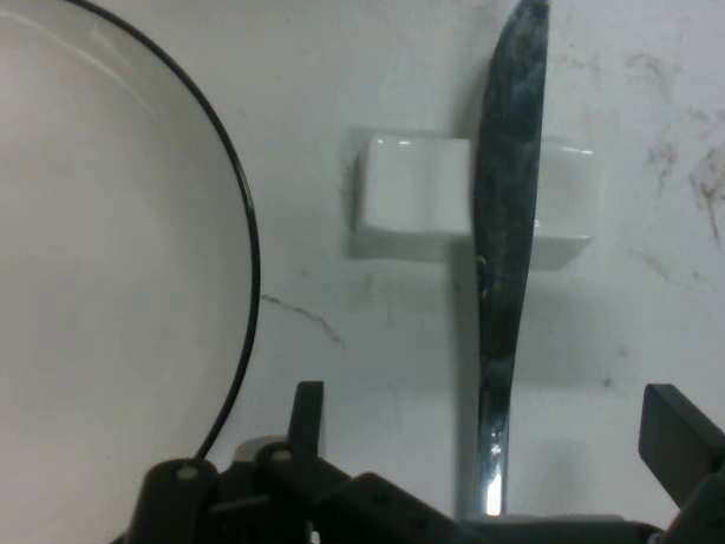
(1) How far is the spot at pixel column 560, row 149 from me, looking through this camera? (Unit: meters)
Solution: 0.217 meters
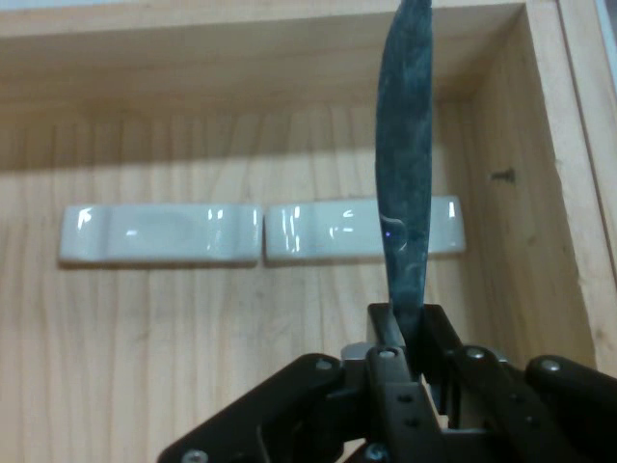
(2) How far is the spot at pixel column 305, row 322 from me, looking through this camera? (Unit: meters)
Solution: 0.332 meters
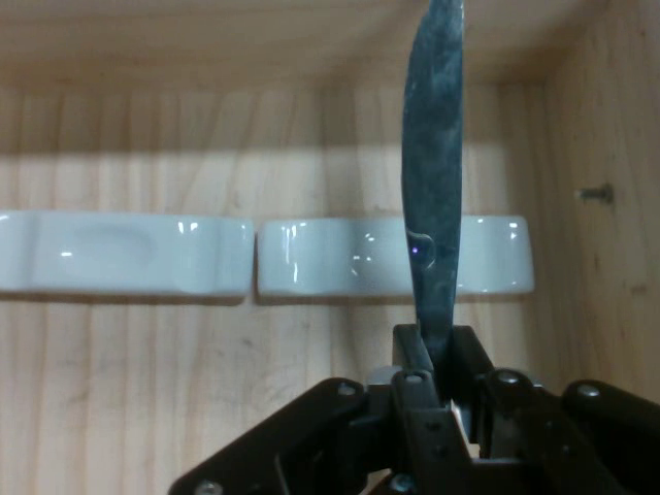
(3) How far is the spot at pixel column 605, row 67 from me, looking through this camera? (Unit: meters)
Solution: 0.235 meters
